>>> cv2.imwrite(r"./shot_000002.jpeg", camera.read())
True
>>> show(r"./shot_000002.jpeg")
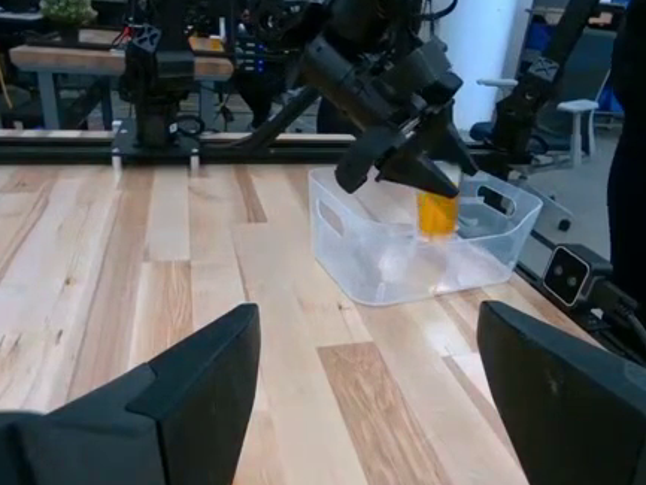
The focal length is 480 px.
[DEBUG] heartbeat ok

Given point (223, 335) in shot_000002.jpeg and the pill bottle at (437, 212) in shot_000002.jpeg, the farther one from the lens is the pill bottle at (437, 212) in shot_000002.jpeg.
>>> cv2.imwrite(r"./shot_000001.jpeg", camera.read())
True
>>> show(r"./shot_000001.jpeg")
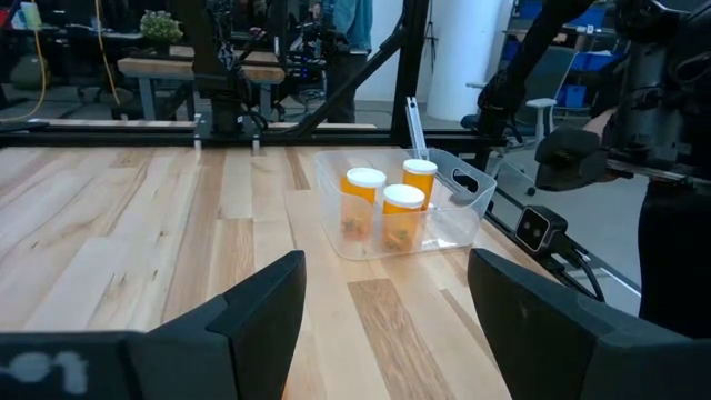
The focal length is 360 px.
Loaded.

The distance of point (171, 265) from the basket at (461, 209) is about 12.4 inches.
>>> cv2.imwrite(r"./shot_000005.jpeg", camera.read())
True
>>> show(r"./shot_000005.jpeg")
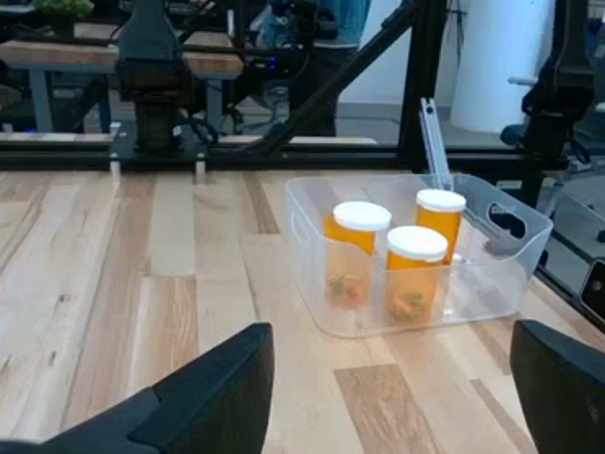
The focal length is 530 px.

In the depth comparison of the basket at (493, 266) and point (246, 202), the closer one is the basket at (493, 266).
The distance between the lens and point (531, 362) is 3.6 inches.
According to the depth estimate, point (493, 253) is 19.2 inches from the camera.
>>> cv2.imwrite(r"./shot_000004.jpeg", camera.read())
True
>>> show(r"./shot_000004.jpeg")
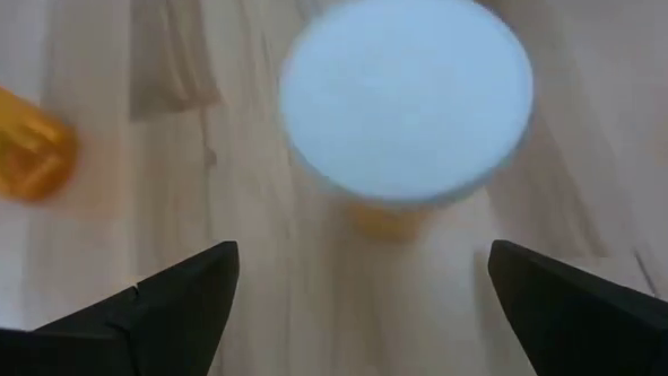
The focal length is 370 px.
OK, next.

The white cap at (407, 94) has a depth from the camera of 2.8 inches.
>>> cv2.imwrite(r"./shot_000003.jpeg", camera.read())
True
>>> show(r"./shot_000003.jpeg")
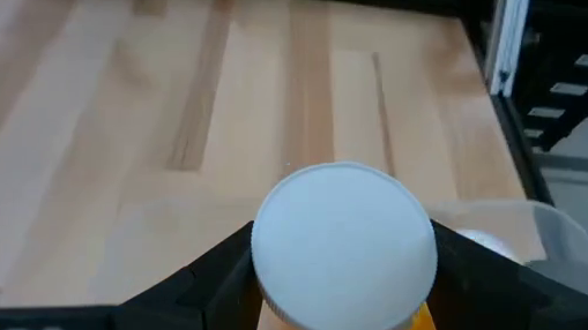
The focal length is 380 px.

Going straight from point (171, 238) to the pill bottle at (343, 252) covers 6.4 inches.
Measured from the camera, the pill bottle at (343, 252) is 3.3 inches away.
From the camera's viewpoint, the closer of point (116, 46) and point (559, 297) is point (559, 297).
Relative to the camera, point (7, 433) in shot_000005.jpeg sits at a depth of 11.9 inches.
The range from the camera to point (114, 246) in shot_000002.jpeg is 18.9 inches.
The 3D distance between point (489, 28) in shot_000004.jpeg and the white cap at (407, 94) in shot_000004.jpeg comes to 0.9 inches.
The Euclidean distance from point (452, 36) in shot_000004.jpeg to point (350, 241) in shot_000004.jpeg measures 2.9 inches.
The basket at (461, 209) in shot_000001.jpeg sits 16.0 inches from the camera.
